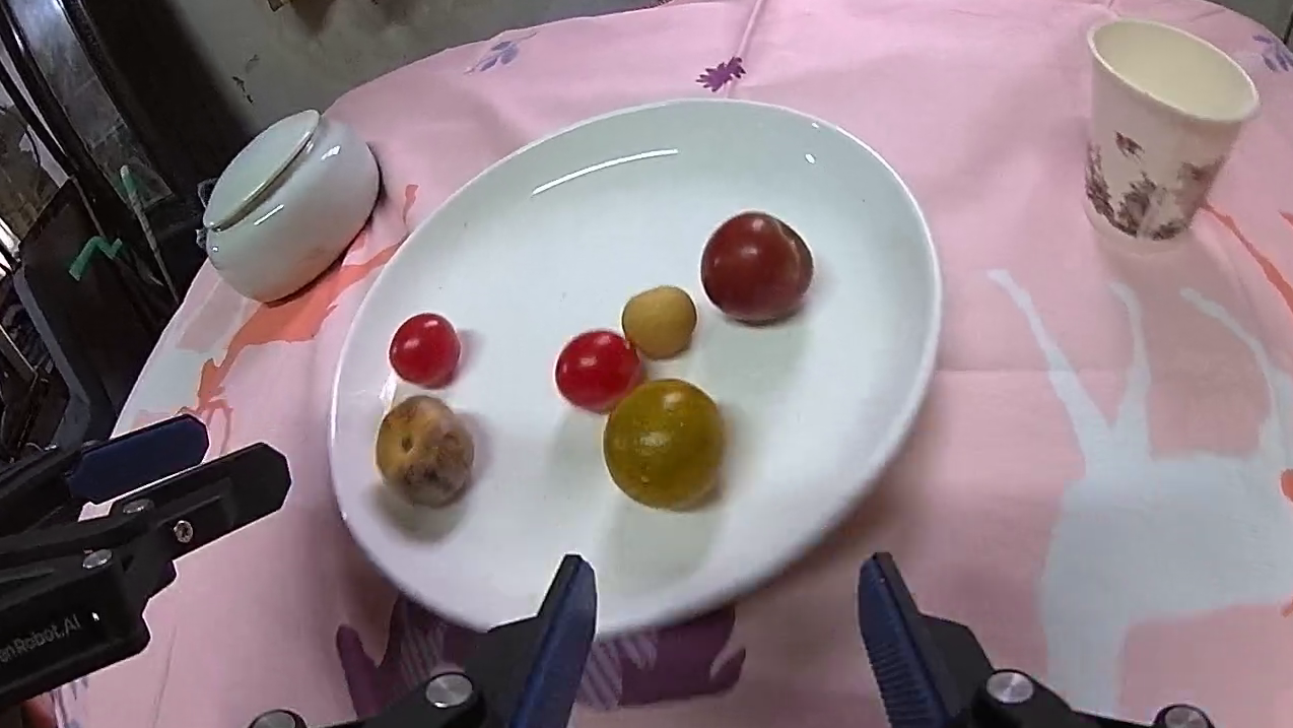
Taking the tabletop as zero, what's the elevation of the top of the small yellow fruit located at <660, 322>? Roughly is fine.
2cm
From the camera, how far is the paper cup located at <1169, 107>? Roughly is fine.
15cm
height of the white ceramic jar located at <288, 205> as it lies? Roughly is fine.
8cm
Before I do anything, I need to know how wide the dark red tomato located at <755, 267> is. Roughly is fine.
4cm
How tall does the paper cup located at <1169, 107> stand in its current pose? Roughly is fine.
8cm
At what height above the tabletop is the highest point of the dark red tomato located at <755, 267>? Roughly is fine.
4cm
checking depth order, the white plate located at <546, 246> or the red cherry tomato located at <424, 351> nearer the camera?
the red cherry tomato
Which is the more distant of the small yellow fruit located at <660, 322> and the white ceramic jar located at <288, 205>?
the white ceramic jar
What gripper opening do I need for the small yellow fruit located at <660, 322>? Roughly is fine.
3cm
